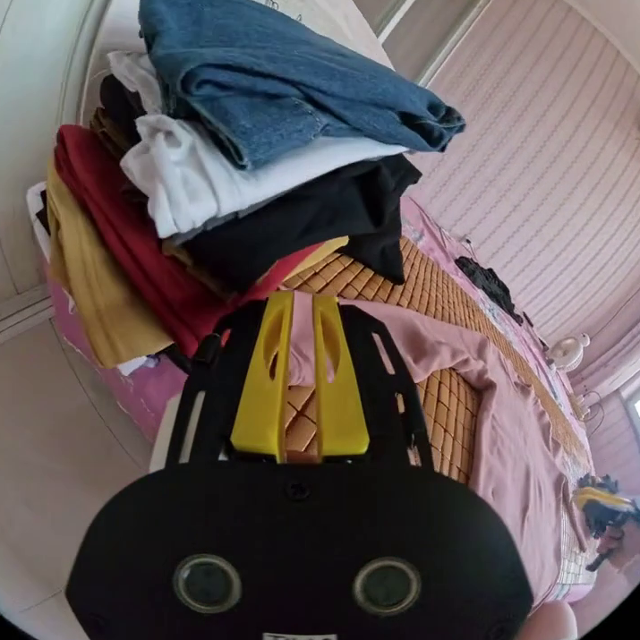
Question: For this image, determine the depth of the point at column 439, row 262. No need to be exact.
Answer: Roughly 103 cm.

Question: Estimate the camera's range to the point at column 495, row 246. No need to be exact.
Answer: I'd say 187 cm.

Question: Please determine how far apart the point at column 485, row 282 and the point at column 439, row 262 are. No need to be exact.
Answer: roughly 53 cm

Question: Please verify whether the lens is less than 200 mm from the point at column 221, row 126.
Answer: Yes

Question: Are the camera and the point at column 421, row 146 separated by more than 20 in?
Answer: No

